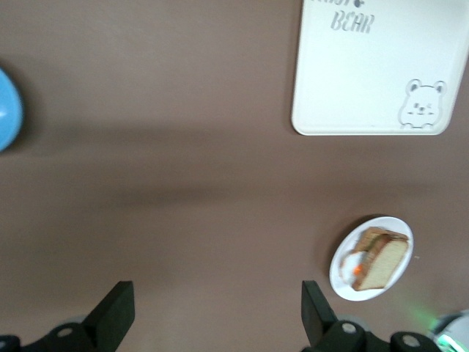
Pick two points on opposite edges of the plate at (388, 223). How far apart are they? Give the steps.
True span ≈ 22.3 cm
Edge pixels: (337, 293), (406, 224)
Apparent span = √((406 - 337)² + (293 - 224)²) = 98 px
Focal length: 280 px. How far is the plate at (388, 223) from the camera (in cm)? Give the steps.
Depth = focal length × true span / apparent span = 280 × 22.3 / 98 = 63.7 cm
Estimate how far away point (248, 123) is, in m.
0.490
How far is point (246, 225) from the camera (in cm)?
55.3
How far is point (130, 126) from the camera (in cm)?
43.5
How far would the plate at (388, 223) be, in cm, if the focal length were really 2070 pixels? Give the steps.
Depth = focal length × true span / apparent span = 2070 × 22.3 / 98 = 471.0 cm
